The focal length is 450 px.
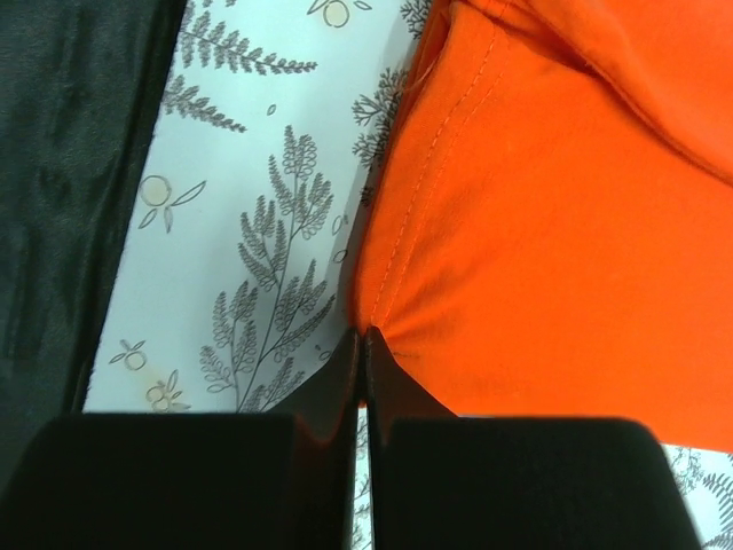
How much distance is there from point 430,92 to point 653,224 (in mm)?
106

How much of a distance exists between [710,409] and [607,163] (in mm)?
134

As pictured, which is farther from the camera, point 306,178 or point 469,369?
point 469,369

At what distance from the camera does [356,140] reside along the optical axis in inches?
5.52

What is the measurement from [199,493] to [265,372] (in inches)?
4.81

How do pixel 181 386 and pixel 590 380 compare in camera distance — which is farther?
pixel 590 380

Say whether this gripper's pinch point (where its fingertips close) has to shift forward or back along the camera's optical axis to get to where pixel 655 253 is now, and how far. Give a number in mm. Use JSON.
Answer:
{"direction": "forward", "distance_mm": 29}

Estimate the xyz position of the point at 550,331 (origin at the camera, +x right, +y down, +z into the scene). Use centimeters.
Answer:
(7.1, 2.0, 17.3)

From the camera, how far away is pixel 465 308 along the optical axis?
16.0cm

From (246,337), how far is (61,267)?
0.183 feet

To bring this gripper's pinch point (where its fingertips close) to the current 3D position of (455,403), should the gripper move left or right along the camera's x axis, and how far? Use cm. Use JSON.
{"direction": "right", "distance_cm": 3.4}

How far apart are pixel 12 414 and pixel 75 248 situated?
0.053 metres

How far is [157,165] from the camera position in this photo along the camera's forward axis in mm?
126

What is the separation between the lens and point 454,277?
15.6 centimetres

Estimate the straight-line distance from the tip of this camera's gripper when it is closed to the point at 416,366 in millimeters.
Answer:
24

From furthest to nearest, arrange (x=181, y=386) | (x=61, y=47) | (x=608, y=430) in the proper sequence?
(x=181, y=386) → (x=61, y=47) → (x=608, y=430)

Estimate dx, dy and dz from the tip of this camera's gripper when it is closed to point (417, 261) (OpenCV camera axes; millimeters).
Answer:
(18, -25, 1)

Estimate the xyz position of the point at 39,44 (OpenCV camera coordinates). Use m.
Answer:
(-0.083, -0.060, 0.113)

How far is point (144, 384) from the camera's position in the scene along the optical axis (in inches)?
5.48

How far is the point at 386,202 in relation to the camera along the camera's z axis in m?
0.143

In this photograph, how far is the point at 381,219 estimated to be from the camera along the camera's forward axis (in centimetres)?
14.4

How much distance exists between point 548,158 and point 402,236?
60mm

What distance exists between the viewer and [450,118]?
5.58 inches

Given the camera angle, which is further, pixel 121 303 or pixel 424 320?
pixel 424 320

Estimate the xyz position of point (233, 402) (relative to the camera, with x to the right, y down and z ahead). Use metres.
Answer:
(-0.044, 0.041, 0.149)

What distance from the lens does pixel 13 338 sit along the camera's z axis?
12.6 centimetres

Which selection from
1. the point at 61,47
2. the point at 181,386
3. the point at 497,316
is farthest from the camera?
the point at 497,316
